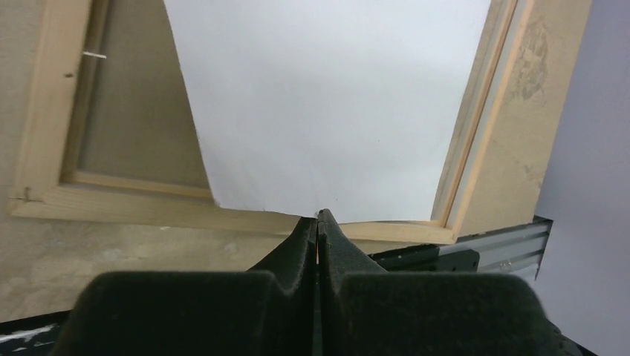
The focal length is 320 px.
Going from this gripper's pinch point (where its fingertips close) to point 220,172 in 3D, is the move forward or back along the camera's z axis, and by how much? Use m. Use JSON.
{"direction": "forward", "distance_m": 0.040}

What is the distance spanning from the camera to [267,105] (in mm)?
194

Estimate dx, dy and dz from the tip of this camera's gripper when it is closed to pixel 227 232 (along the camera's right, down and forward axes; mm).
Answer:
(-59, 17, 61)

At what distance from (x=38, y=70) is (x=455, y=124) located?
30.5 cm

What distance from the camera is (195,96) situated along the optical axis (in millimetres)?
174

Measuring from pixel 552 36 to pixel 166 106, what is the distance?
16.71 inches

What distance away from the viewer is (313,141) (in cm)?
21.6

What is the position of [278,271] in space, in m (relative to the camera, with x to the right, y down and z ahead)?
(-0.010, 0.021, 0.078)

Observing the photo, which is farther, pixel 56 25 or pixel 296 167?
pixel 296 167

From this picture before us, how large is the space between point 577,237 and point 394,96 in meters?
0.401

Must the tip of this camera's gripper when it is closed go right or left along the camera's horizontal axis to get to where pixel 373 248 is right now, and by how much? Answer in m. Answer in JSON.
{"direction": "right", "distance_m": 0.049}

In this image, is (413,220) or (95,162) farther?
(413,220)

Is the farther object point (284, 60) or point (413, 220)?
point (413, 220)

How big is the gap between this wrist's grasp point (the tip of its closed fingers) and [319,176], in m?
0.078

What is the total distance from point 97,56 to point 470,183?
0.310 metres

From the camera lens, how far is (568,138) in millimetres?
450

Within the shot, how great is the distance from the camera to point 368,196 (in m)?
0.254

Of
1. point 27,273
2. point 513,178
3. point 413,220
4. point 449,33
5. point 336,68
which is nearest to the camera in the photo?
point 27,273

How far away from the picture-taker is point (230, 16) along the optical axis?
172mm

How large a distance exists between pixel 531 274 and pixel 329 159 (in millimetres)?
445

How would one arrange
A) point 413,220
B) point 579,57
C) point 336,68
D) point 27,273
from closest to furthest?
1. point 27,273
2. point 336,68
3. point 413,220
4. point 579,57

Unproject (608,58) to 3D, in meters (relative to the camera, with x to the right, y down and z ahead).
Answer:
(0.370, -0.161, 0.410)

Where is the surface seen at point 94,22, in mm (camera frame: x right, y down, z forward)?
(-103, -73, 144)

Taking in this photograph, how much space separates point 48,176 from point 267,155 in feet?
0.349

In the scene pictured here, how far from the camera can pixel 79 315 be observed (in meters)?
0.031

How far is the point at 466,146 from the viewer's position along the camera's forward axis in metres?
0.317

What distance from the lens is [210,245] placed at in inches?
8.14
